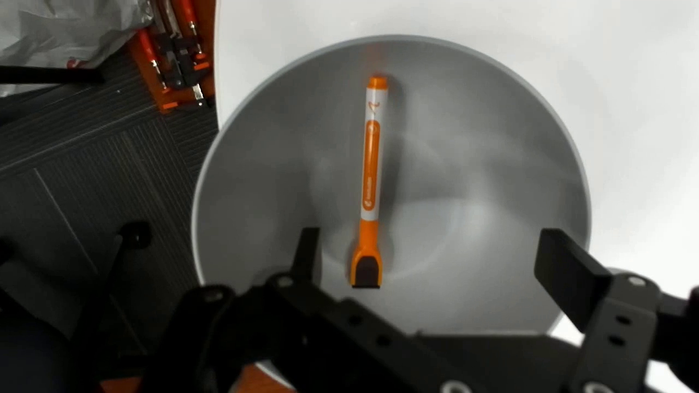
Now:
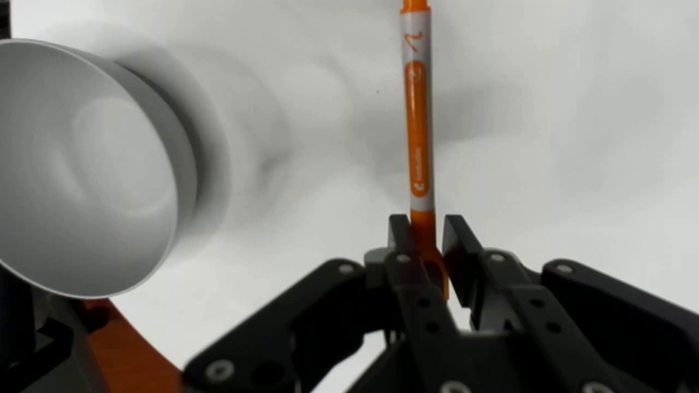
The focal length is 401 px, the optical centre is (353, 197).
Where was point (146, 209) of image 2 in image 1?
[421, 268]
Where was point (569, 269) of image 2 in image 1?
on the gripper
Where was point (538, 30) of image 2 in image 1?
out of view
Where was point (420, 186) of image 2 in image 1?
moved
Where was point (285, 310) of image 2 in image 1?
on the gripper
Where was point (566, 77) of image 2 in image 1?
out of view
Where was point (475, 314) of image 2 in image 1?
on the gripper
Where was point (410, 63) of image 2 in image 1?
moved
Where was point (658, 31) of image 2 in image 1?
out of view
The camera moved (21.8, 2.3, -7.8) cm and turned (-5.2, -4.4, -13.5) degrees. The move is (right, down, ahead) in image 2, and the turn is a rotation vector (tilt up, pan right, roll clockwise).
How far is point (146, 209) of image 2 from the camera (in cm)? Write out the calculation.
Match in image 1: (421, 268)
Lens distortion: small
Without the rotation = (421, 268) rotated by (5.2, 4.4, 13.5) degrees = (437, 249)
Shift in x = 437 − 146 = 291 px
Pixels from centre = 437 − 353 = 84 px
Depth = (focal length × move right − pixels from centre × move ahead) / shift = (401 × 21.8 − 84 × (-7.8)) / 291 = (8741.8 − (-655.2)) / 291 = 9397 / 291 = 32.3 cm
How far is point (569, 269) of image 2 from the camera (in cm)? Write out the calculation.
Match in image 1: it moves with the camera, so can't triangulate
Depth ≈ 11.9 cm
